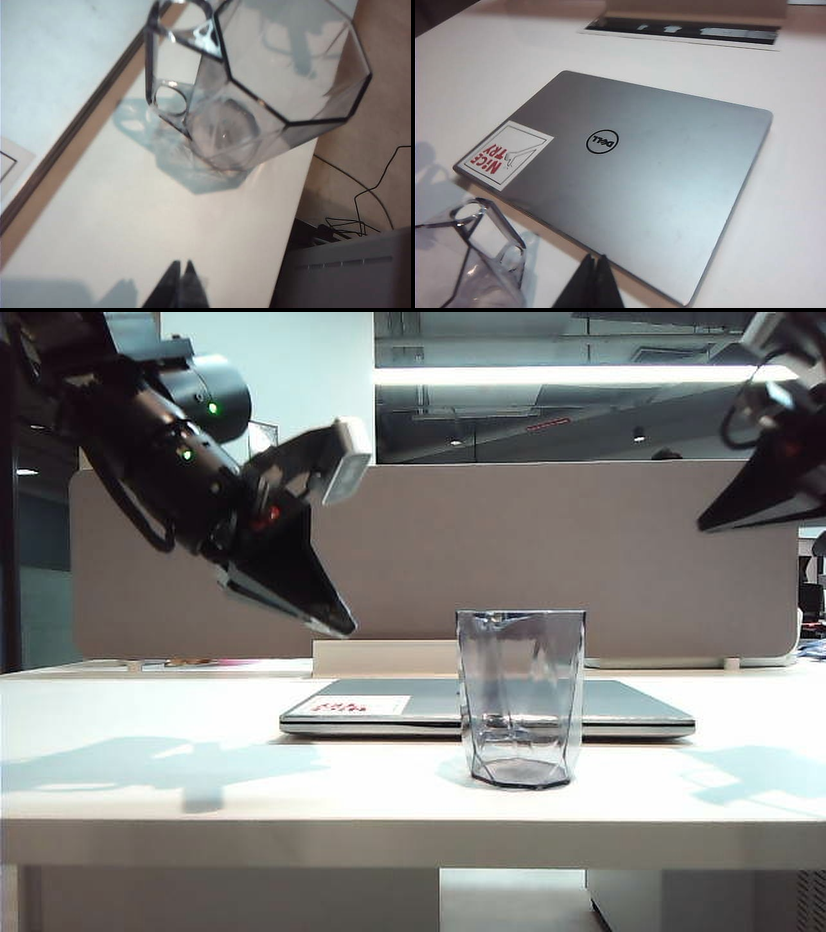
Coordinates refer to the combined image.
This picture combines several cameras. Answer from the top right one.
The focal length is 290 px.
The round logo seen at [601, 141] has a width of 4.0 centimeters.
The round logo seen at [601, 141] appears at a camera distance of 34.7 centimeters.
